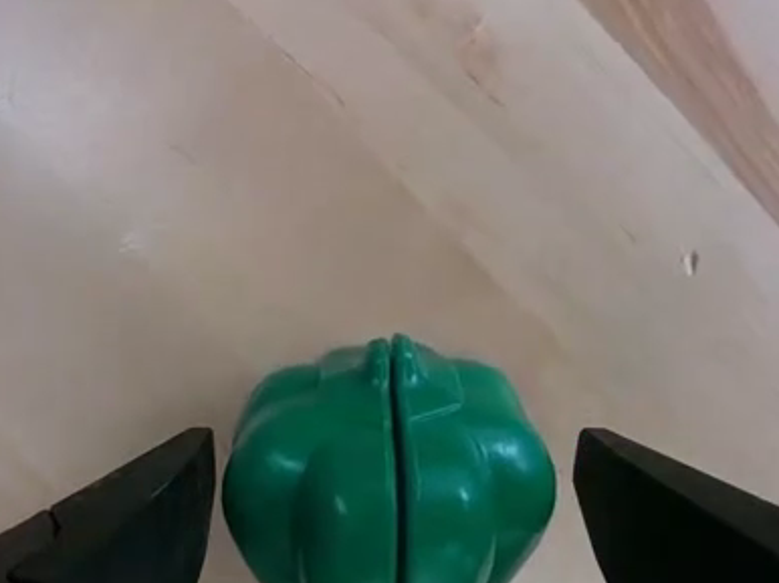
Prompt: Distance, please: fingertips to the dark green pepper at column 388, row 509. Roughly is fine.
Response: 1 in

